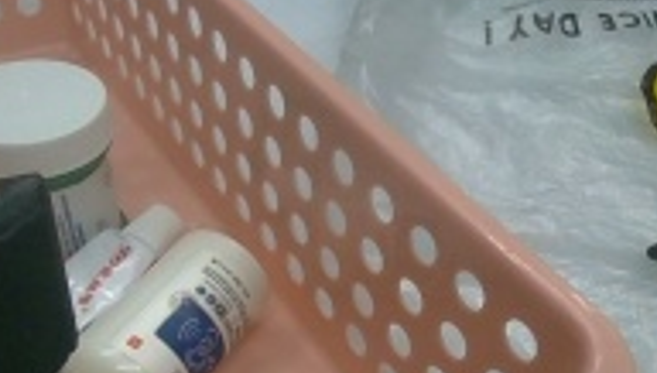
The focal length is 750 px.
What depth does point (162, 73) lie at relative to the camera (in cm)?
25.1

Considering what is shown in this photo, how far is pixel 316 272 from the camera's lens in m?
0.201

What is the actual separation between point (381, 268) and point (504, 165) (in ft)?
0.434

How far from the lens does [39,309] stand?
3.17 inches

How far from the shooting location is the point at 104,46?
0.295 meters

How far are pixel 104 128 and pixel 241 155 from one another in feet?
0.123

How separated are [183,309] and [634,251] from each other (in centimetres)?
16.1

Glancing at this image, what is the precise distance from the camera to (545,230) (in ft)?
0.861

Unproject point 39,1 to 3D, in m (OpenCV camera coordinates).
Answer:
(-0.114, -0.073, 0.314)

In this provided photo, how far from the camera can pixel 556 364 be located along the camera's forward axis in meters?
0.130

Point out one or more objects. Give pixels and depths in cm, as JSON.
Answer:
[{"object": "small tube", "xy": [111, 254], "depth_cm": 21.6}, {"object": "white-capped jar", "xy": [35, 124], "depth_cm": 20.1}, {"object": "white dropper bottle", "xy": [162, 340], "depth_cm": 18.2}]

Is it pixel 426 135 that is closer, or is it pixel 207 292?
pixel 207 292

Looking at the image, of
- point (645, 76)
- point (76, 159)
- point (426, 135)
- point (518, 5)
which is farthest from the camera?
point (518, 5)

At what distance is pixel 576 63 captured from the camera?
0.345 meters

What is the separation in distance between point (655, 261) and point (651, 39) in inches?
6.39

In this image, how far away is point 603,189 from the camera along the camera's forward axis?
0.281 meters

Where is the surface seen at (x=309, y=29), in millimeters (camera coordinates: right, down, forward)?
(-8, -73, 359)

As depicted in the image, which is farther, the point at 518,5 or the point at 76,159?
the point at 518,5
